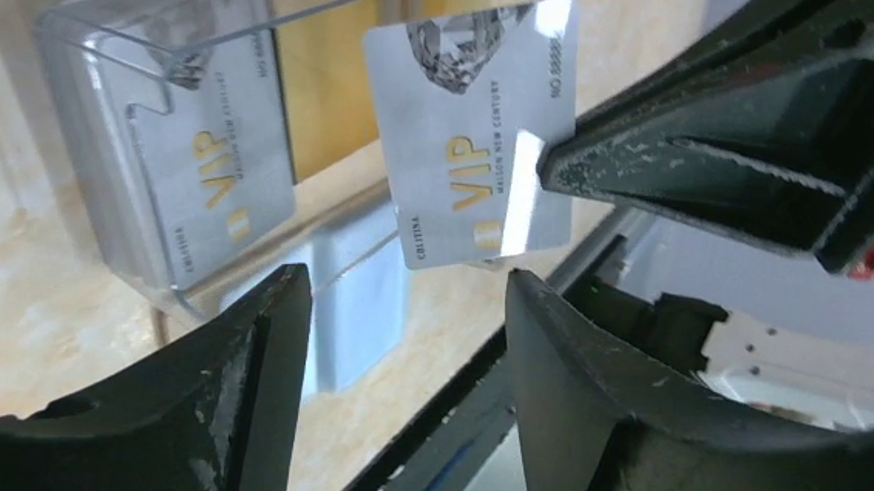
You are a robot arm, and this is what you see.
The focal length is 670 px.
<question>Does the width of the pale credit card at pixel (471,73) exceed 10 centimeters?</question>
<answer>nope</answer>
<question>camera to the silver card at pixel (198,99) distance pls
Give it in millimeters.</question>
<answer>197 millimeters</answer>
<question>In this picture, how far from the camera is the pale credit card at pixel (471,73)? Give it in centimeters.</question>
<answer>17.1 centimeters</answer>
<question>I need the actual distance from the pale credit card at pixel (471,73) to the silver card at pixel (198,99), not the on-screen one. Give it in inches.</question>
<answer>3.2 inches</answer>
